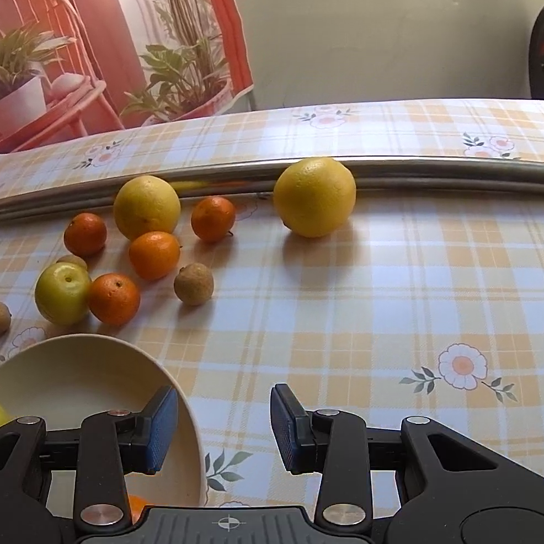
- will need to grip the orange at (155, 251), how wide is it
[centimetres]
- about 3.8 centimeters
- the depth at the orange at (155, 251)? [centimetres]
- about 29.7 centimeters
- Estimate how far from the lens the green apple at (63, 283) is. [centimetres]
- about 28.3 centimeters
